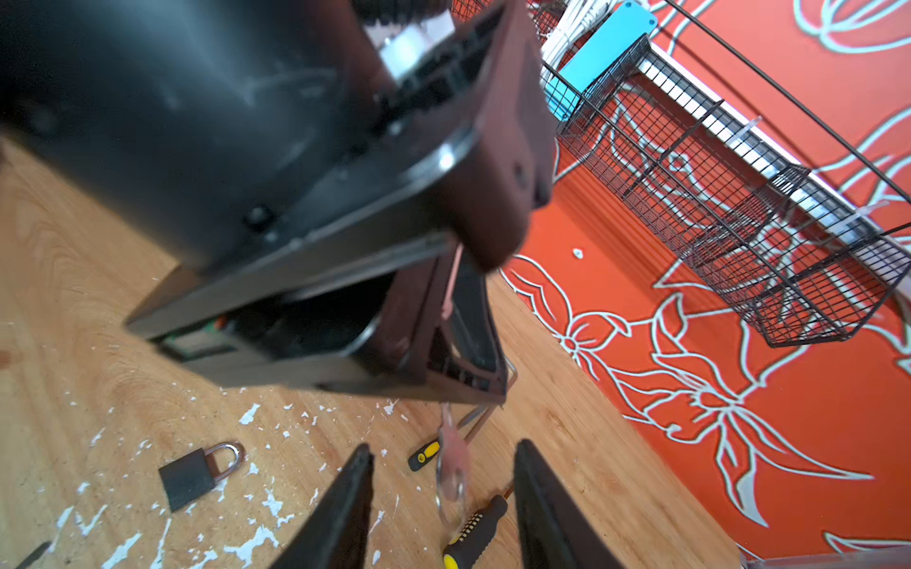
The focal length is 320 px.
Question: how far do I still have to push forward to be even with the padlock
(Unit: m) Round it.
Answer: 0.10 metres.

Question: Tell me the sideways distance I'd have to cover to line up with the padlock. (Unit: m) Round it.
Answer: Left by 0.20 metres.

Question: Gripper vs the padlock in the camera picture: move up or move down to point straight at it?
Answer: Down.

